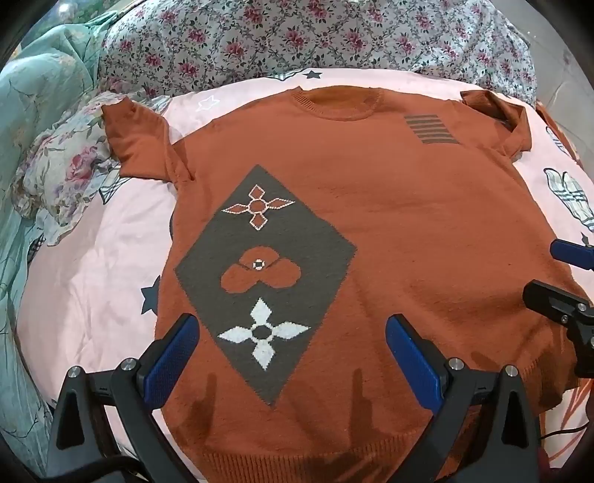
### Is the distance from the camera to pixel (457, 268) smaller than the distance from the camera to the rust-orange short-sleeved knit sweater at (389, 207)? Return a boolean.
true

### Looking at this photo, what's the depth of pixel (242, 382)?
15 cm

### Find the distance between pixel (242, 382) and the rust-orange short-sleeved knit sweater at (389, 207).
22 cm

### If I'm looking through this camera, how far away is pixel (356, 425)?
12 cm

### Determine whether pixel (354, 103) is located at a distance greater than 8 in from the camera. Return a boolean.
true

